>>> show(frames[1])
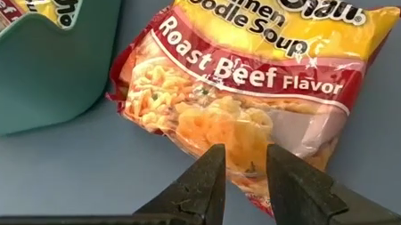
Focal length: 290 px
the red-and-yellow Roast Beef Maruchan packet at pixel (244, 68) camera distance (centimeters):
12.1
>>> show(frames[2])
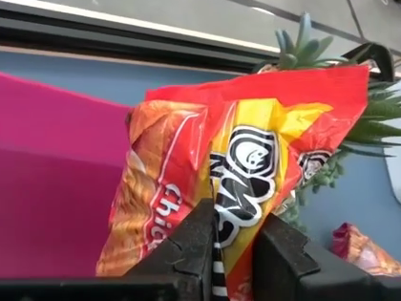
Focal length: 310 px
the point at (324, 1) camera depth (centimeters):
257.9
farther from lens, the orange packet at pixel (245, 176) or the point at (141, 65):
point at (141, 65)
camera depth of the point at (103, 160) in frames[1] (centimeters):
18.1
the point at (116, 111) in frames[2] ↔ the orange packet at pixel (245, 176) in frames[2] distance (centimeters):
15.6
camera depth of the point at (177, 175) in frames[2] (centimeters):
10.8
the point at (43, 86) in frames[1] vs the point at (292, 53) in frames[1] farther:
point at (43, 86) in frames[1]
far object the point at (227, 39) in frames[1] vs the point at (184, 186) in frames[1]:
point at (227, 39) in frames[1]
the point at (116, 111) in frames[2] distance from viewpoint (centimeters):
22.4
